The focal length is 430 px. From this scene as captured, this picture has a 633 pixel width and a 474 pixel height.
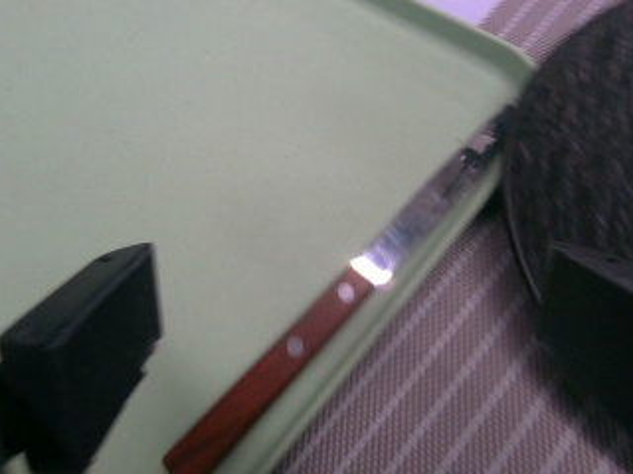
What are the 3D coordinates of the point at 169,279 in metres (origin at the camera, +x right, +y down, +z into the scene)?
(-0.064, 0.018, 0.184)

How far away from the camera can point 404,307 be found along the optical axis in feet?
0.554

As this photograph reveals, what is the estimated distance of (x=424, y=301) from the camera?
0.555 feet

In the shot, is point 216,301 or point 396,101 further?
point 396,101

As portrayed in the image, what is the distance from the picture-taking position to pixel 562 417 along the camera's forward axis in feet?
0.493

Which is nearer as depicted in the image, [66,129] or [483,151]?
[483,151]

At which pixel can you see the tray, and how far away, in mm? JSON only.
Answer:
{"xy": [135, 127], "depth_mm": 216}

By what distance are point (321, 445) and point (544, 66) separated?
0.172 meters

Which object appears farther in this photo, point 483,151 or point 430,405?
point 483,151

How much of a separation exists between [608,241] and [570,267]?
91mm

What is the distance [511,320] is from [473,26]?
13.5 centimetres

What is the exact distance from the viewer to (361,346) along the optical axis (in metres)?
0.163

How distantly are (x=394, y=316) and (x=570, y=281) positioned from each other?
8.8cm

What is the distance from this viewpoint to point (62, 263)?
0.631 ft

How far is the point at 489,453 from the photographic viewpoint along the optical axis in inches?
5.85

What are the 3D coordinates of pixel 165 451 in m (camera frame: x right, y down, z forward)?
(-0.057, 0.081, 0.160)

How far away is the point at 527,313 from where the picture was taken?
0.164 m

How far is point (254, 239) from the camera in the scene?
0.186m
